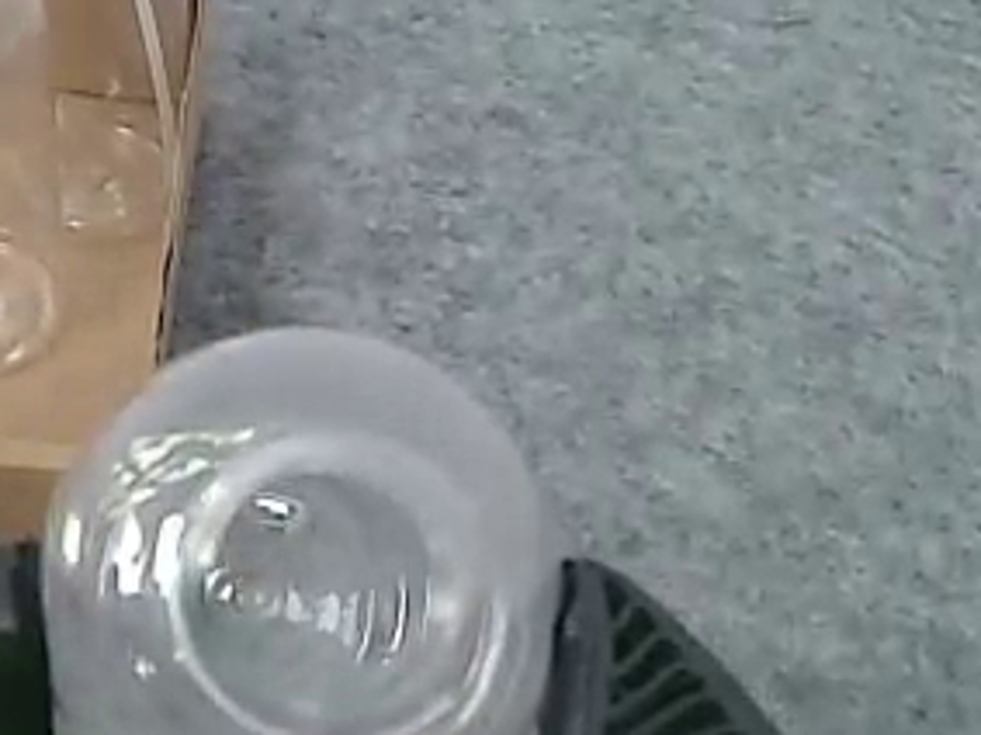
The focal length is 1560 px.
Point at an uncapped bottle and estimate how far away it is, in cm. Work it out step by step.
Pixel: (303, 563)
Endpoints: (43, 567), (551, 613)
Apparent size = √((551 - 43)² + (613 - 567)²) = 510 px
Physical size ≈ 4.1 cm
Distance = focal length × physical size / apparent size = 1560 × 4.1 / 510 = 12.5 cm
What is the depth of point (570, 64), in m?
0.417
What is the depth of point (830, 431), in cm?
34.1
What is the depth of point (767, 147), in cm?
40.0
